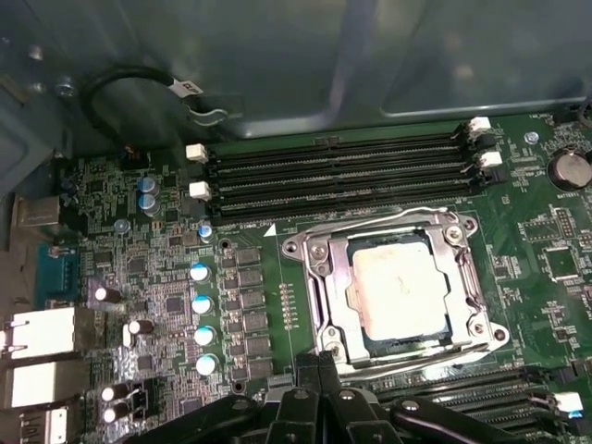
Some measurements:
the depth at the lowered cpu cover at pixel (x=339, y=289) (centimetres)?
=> 17.2
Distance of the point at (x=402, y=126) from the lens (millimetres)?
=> 206
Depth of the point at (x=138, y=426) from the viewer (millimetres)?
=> 156
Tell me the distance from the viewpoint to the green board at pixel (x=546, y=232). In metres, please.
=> 0.194
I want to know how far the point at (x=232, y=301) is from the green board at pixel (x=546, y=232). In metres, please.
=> 0.168
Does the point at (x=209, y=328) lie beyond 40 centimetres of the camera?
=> No.
